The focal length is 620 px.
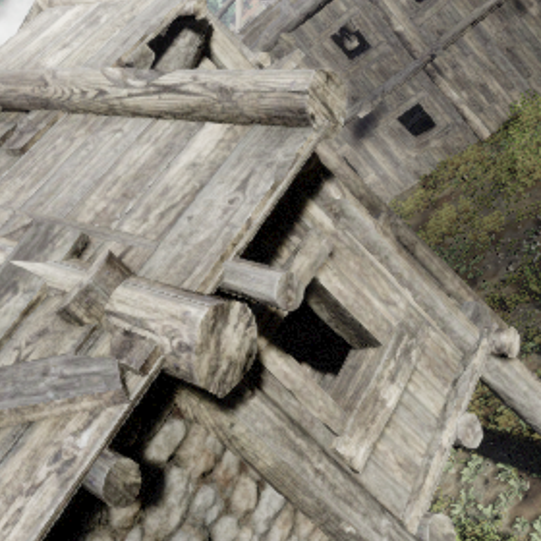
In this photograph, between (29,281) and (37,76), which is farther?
(37,76)

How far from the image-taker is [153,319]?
12.5ft

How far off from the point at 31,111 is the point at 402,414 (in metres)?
5.03

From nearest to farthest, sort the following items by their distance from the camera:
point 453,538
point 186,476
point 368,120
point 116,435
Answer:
point 116,435 < point 186,476 < point 453,538 < point 368,120

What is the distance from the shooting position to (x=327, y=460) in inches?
192

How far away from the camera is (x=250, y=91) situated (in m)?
4.95

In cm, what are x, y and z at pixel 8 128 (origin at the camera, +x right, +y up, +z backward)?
(-291, 159, -658)

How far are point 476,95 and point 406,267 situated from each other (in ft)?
36.9

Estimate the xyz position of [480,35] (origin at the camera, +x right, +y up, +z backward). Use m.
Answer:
(4.98, 5.68, -14.74)

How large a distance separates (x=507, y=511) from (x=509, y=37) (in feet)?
35.9

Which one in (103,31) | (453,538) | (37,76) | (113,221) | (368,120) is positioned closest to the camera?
(113,221)

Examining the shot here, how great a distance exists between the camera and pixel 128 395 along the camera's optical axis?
11.9 feet

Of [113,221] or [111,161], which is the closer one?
[113,221]

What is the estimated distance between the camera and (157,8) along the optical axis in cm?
765

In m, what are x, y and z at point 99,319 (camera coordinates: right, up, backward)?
(-1.15, -0.31, -4.08)

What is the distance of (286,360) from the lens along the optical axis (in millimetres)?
5074

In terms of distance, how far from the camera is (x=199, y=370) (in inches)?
144

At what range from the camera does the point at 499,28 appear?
14586 millimetres

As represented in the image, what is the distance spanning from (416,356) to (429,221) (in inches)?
365

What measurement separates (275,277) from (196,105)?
2187mm

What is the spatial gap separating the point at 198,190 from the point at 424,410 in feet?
9.61

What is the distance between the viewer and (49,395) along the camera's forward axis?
3688 mm

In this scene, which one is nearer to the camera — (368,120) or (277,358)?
(277,358)
